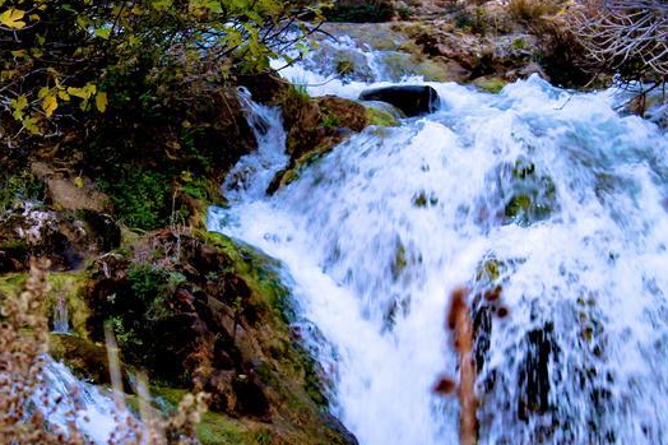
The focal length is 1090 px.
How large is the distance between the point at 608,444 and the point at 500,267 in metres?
1.42

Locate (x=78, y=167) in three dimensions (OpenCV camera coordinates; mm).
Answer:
(-1771, -382, 7525)

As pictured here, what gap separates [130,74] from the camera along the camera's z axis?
7649 mm

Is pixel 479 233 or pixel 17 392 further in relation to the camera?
pixel 479 233

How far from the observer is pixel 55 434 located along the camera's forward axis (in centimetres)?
208

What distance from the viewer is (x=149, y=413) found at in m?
1.86

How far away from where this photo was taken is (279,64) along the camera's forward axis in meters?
11.1

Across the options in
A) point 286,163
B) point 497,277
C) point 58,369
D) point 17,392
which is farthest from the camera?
point 286,163

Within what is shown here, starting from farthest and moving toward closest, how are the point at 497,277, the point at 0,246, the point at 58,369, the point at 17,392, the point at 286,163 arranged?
the point at 286,163, the point at 497,277, the point at 0,246, the point at 58,369, the point at 17,392

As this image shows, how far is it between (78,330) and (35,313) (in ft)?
12.6

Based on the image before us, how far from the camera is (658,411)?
701cm

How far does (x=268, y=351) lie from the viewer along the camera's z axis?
6.59 metres

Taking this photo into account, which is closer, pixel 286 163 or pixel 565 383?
pixel 565 383

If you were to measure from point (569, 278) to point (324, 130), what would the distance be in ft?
8.66

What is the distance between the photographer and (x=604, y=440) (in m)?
6.88

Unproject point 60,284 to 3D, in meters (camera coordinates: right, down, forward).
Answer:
(-1.53, 0.35, 6.02)

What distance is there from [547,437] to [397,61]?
244 inches

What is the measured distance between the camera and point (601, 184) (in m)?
8.71

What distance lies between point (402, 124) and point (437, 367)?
2.88 meters

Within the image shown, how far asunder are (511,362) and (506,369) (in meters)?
0.06

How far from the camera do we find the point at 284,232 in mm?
8243

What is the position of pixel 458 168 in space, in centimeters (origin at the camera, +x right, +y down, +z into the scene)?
(95, -41, 857)

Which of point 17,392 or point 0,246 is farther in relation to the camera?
point 0,246
